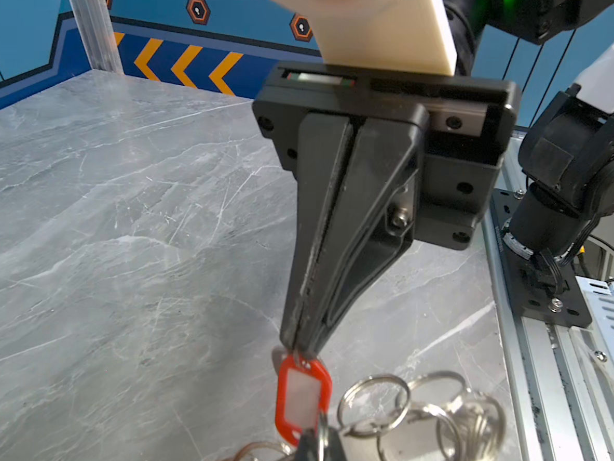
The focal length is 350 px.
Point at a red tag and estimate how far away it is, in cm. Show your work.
Pixel: (303, 377)
Endpoints: (277, 398), (329, 402)
Size in pixels = sqrt((329 - 277)**2 + (402 - 398)**2) = 52 px
Real size ~ 1.9 cm
Distance from the camera = focal length * real size / size in pixels = 350 * 1.9 / 52 = 12.8 cm
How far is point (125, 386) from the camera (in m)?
0.249
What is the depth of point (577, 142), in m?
0.290
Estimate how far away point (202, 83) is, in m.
0.703
